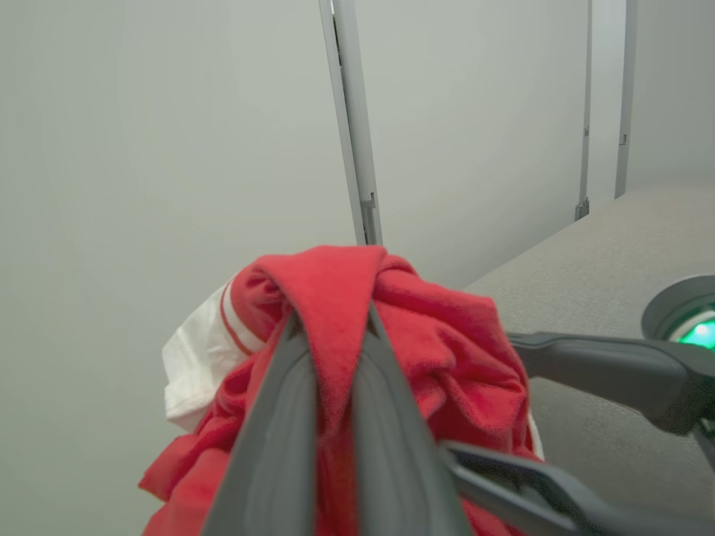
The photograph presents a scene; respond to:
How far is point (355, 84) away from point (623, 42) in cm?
94.4

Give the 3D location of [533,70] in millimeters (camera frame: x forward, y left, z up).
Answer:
(1042, -509, 572)

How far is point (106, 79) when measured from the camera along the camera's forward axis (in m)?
0.448

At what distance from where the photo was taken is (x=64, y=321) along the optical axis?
1.588 feet

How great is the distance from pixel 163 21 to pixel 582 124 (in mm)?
1370

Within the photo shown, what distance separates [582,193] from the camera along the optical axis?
1.420 metres

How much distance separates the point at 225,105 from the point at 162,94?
0.091 metres

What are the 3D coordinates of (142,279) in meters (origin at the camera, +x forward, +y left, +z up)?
(0.536, 0.324, -0.017)

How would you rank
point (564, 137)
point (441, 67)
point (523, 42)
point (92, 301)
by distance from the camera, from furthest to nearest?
point (564, 137)
point (523, 42)
point (441, 67)
point (92, 301)

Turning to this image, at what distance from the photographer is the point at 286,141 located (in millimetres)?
630

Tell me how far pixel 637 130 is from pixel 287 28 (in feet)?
3.632

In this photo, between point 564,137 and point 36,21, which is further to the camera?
point 564,137

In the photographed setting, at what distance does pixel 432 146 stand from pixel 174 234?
60.2 cm

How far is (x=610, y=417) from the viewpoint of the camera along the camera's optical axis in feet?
1.307

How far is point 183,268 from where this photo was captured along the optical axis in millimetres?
571

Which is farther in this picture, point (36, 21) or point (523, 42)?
point (523, 42)

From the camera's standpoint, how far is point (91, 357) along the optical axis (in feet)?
1.691

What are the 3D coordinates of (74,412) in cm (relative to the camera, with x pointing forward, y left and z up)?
(51.7, 41.8, -21.5)

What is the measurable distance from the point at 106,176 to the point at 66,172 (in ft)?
0.151

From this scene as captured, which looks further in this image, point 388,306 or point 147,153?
point 147,153

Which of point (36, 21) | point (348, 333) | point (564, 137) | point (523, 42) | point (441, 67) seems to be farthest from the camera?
point (564, 137)

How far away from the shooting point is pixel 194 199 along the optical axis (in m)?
0.557

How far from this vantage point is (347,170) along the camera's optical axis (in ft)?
2.397
